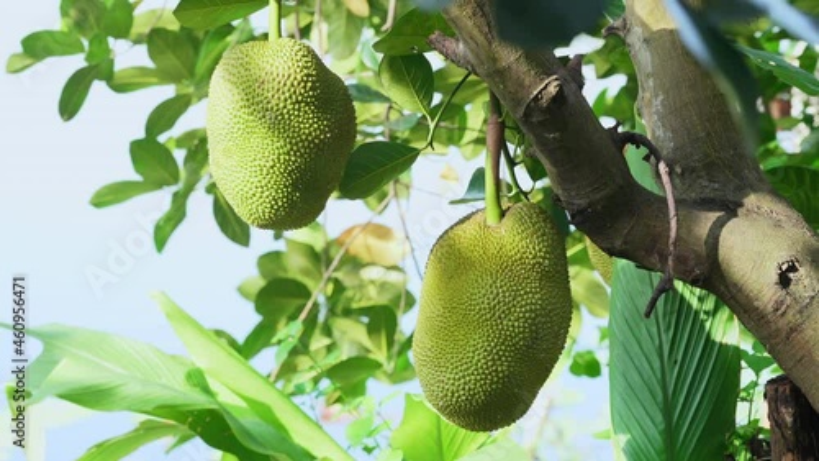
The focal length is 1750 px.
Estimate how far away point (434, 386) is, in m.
2.52
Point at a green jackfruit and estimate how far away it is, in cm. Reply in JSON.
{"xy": [492, 317], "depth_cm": 245.0}
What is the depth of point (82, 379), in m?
2.68
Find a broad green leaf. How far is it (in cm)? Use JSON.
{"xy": [411, 33], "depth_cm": 243.7}
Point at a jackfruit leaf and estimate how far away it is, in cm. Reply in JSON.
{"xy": [375, 168], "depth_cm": 267.0}
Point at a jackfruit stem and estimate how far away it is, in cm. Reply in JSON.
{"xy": [493, 163], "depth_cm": 249.6}
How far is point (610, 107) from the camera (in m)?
3.56
